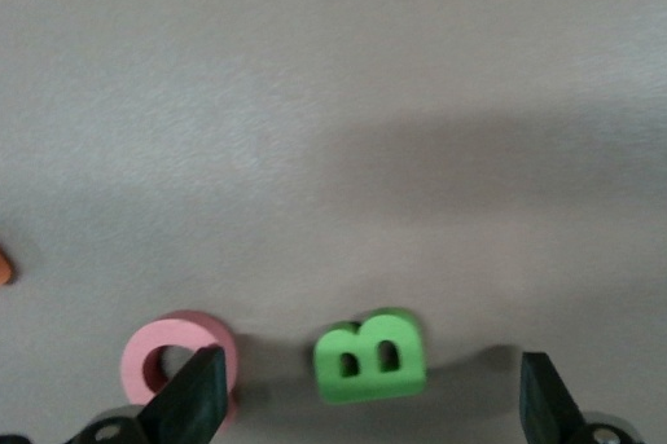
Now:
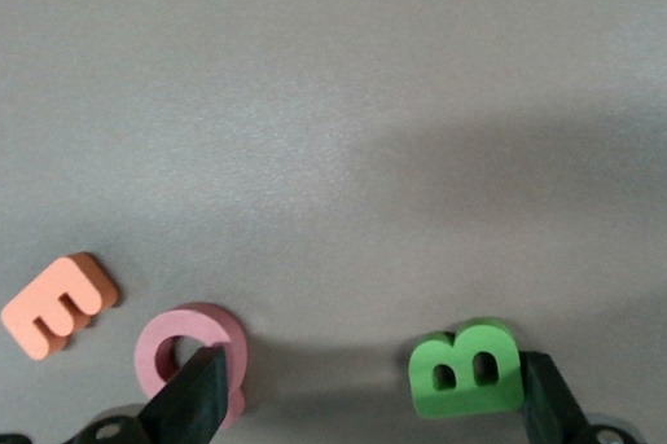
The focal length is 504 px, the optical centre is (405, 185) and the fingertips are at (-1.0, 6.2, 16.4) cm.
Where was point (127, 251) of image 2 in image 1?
[23, 227]
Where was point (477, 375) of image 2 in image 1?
[380, 363]
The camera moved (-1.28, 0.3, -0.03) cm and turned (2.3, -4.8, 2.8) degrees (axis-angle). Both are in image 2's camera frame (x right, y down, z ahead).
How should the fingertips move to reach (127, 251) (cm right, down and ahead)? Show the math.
Same point in image 1: (23, 227)
Lens distortion: small
Without the rotation = (23, 227) rotated by (-2.3, 4.8, -2.8) degrees = (87, 261)
Shift in x = 87 - 127 = -40 px
Pixels from centre = 87 - 405 = -318 px
Depth = (focal length × move right - pixels from centre × move ahead) / shift = (504 × (-1.28) - (-318) × (-0.03)) / (-40) = (-645.12 - 9.54) / (-40) = -654.66 / (-40) = 16.4 cm
Right of the camera = (x - centre x) × depth / focal length = (127 - 405) × 16.4 / 504 = -9.0 cm
Down from the camera = (y - centre y) × depth / focal length = (251 - 185) × 16.4 / 504 = 2.1 cm
From the fingertips = (right, down, depth) - fingertips = (-9.0, 2.1, 16.4) - (-1.0, 6.2, 16.4) = (-8.0, -4.1, 0.0) cm
Between the fingers? no
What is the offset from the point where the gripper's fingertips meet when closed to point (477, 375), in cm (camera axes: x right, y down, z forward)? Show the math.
Same point in image 1: (380, 363)
Lens distortion: small
Without the rotation = (380, 363) rotated by (-2.3, 4.8, -2.8) degrees = (432, 386)
Shift in x = 432 - 477 = -45 px
Pixels from centre = 432 - 405 = 27 px
Depth = (focal length × move right - pixels from centre × move ahead) / shift = (504 × (-1.28) - 27 × (-0.03)) / (-45) = (-645.12 - (-0.81)) / (-45) = -644.31 / (-45) = 14.3 cm
Right of the camera = (x - centre x) × depth / focal length = (477 - 405) × 14.3 / 504 = 2.0 cm
Down from the camera = (y - centre y) × depth / focal length = (375 - 185) × 14.3 / 504 = 5.4 cm
From the fingertips = (right, down, depth) - fingertips = (2.0, 5.4, 14.3) - (-1.0, 6.2, 16.4) = (3.0, -0.8, -2.1) cm
Between the fingers? maybe
